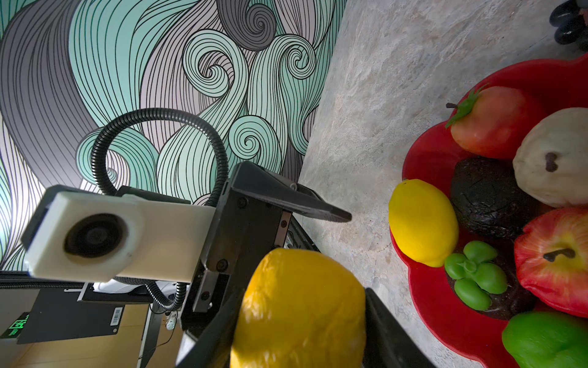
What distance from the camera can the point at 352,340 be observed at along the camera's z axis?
0.070 metres

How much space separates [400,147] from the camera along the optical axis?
0.349 metres

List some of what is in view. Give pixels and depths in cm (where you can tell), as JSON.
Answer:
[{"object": "mangosteen", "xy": [473, 273], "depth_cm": 17.4}, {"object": "avocado", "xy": [490, 197], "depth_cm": 18.0}, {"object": "lemon", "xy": [421, 223], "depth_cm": 21.0}, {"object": "pear", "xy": [553, 160]}]

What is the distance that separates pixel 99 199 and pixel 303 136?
0.673m

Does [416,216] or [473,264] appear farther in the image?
[416,216]

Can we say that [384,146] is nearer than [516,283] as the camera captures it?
No

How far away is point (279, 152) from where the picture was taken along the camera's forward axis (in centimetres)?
73.0

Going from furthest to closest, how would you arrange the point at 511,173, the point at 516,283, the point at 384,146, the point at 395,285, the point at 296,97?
the point at 296,97
the point at 384,146
the point at 395,285
the point at 511,173
the point at 516,283

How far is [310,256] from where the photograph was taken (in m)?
0.081

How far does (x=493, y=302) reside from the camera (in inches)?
6.52

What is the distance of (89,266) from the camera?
0.320 ft

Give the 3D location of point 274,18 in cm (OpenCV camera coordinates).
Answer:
(-7.6, -45.8, 61.9)

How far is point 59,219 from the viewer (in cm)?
8.9

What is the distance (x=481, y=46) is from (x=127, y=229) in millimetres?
404

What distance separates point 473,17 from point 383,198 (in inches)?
10.43

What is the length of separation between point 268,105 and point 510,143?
60.8cm

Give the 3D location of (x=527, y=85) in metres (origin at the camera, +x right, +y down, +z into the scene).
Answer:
(0.203, -0.080, 0.183)

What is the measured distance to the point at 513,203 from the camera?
172mm
